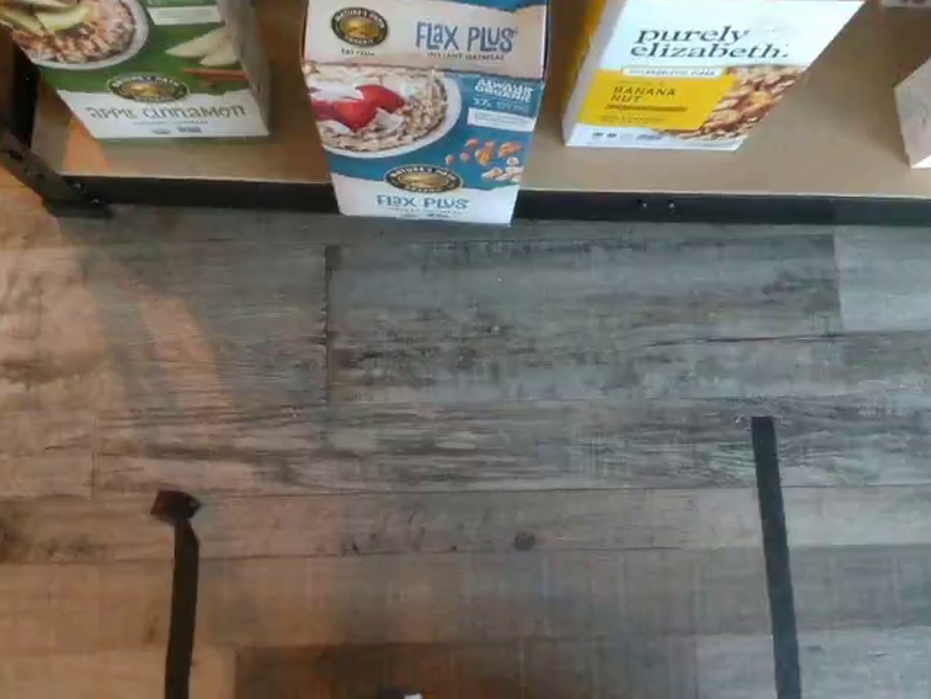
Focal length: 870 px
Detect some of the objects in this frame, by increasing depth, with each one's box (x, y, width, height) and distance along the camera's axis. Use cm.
- blue oatmeal box: [303, 0, 245, 223], 48.9 cm
- green oatmeal box: [0, 0, 271, 140], 54.3 cm
- white yellow cereal box: [563, 0, 300, 150], 54.5 cm
- wooden shelf: [33, 0, 898, 200], 68.0 cm
- black tape strip: [151, 491, 50, 208], 68.6 cm
- black tape strip: [751, 416, 51, 283], 71.4 cm

